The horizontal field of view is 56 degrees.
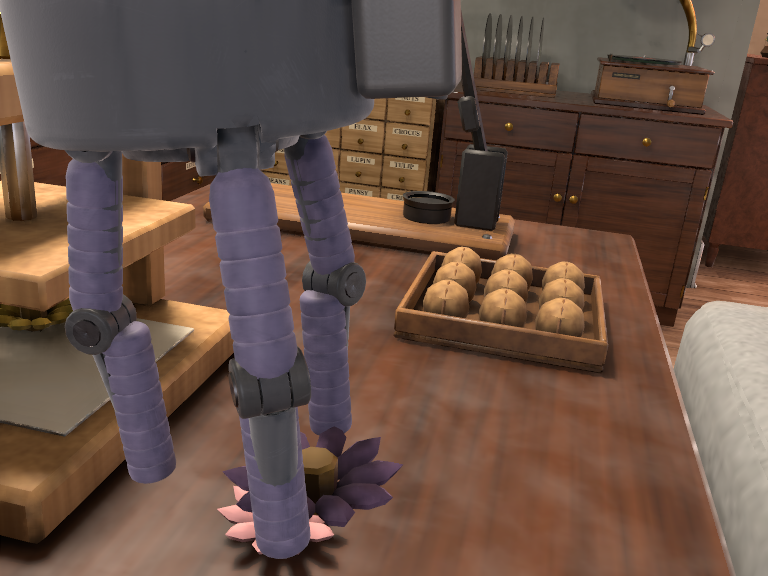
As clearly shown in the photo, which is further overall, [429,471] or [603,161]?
[603,161]

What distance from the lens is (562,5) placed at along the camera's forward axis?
2.788 m

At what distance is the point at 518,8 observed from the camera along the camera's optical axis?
2829mm

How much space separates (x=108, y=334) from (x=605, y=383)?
341mm

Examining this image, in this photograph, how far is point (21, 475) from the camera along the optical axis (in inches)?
11.28

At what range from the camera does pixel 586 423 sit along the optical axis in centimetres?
40.8

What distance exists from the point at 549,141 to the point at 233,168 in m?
2.430

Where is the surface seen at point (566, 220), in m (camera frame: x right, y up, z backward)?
(0.642, 0.237, -2.532)

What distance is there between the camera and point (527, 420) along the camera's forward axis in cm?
40.6

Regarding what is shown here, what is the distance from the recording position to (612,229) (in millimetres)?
2512

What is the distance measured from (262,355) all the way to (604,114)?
2.426 metres

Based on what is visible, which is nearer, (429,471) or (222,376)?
(429,471)

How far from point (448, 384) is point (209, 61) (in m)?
0.326

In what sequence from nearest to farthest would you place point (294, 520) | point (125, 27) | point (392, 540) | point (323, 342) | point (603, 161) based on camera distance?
point (125, 27)
point (294, 520)
point (323, 342)
point (392, 540)
point (603, 161)

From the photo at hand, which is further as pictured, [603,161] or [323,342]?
[603,161]

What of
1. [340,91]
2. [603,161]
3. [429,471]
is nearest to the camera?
[340,91]

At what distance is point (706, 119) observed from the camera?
91.04 inches

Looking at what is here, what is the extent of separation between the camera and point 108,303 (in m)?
0.198

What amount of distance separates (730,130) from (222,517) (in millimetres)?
3398

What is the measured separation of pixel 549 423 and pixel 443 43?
29.5 centimetres

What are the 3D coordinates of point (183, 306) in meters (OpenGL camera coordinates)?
(-0.127, -0.012, -0.455)

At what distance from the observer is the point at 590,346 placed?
0.463m

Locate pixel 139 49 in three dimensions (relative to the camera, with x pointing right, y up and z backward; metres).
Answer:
(-0.046, 0.045, -0.135)
